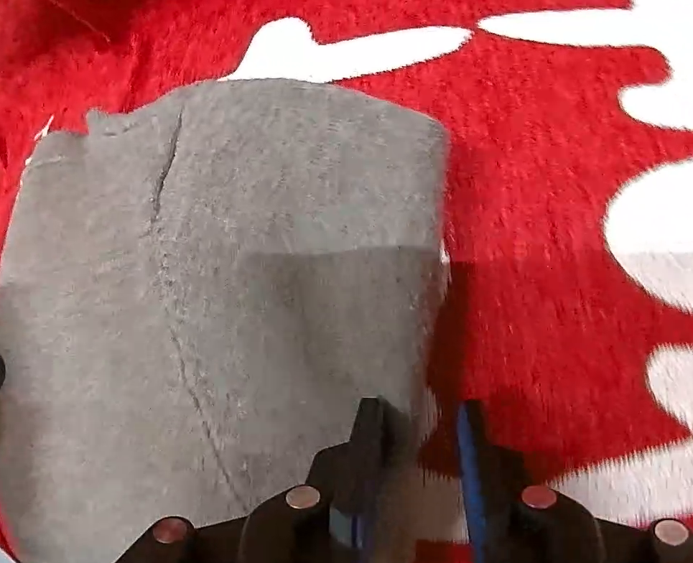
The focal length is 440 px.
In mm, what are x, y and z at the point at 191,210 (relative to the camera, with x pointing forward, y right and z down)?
(158, -59, -27)

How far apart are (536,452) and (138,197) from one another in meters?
0.184

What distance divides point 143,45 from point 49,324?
0.211 meters

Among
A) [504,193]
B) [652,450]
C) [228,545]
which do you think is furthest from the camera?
[504,193]

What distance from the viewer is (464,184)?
0.528 feet

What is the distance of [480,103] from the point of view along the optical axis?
0.166 metres

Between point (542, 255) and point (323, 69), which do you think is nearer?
point (542, 255)

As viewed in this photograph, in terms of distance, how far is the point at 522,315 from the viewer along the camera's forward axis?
0.472 ft

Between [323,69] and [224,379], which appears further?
[323,69]

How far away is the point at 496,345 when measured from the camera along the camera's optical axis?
145 millimetres

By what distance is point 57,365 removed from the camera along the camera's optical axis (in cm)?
16.8

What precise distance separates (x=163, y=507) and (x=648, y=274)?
0.195 meters

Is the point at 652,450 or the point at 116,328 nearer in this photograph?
the point at 652,450

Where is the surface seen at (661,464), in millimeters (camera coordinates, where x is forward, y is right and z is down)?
(115, 107, 64)

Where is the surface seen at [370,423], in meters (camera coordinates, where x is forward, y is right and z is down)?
(0.107, 0.005, 0.035)

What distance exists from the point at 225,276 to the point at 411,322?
65 millimetres

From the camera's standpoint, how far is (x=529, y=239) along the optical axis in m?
0.148

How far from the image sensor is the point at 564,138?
15.0 cm

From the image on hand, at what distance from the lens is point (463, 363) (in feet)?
0.484

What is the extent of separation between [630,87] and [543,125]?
4.5 centimetres

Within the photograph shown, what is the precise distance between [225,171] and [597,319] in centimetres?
14.3

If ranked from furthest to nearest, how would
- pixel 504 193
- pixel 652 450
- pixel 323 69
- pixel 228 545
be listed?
pixel 323 69, pixel 504 193, pixel 652 450, pixel 228 545

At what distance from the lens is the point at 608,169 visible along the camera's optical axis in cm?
14.2
